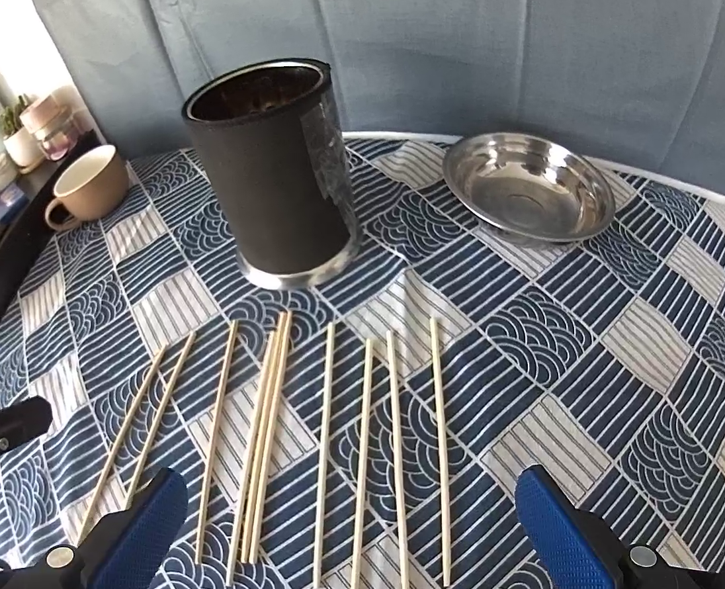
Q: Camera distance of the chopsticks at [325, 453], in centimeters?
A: about 25.9 cm
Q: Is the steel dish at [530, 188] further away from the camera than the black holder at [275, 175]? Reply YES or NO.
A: YES
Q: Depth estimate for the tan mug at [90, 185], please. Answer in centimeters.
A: about 41.3 cm
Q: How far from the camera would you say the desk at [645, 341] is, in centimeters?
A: about 28.9 cm
